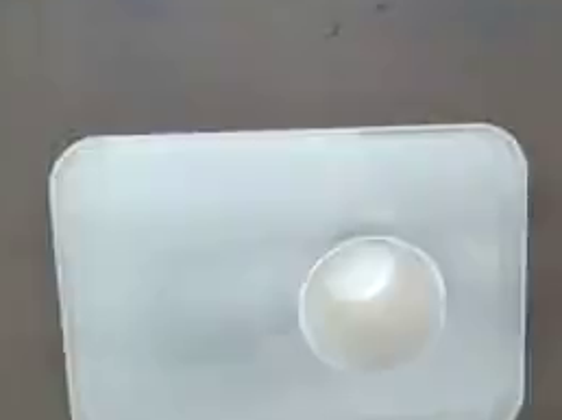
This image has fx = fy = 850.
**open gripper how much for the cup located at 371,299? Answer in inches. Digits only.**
3.8

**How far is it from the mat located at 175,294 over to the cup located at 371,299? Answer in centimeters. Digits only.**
12.9

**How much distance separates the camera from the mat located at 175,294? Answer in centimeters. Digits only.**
55.2

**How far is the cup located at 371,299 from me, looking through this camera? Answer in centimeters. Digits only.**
56.0

